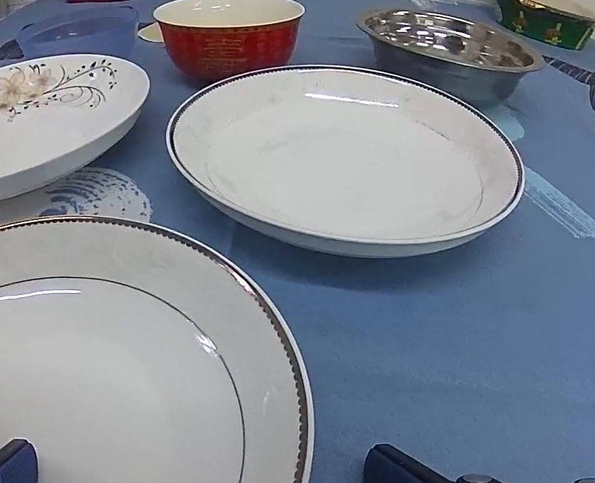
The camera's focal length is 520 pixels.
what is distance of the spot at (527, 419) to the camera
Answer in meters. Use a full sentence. The camera sees the spot at (527, 419) at a depth of 0.168 metres.
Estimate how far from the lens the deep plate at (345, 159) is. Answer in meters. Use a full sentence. By my estimate, the deep plate at (345, 159) is 0.279 metres from the camera.
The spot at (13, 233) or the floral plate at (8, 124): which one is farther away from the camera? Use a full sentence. Of the spot at (13, 233) and the floral plate at (8, 124), the more distant from the viewpoint is the floral plate at (8, 124).
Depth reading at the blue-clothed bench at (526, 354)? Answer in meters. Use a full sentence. In camera coordinates, the blue-clothed bench at (526, 354) has a depth of 0.192 metres.
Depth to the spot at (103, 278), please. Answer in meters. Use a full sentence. The distance from the camera to the spot at (103, 278) is 0.187 metres.
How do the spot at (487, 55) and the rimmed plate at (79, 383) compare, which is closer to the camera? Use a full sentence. Of the spot at (487, 55) and the rimmed plate at (79, 383), nearest the camera position is the rimmed plate at (79, 383).
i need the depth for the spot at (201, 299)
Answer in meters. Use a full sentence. The distance from the camera to the spot at (201, 299) comes out to 0.175 metres.
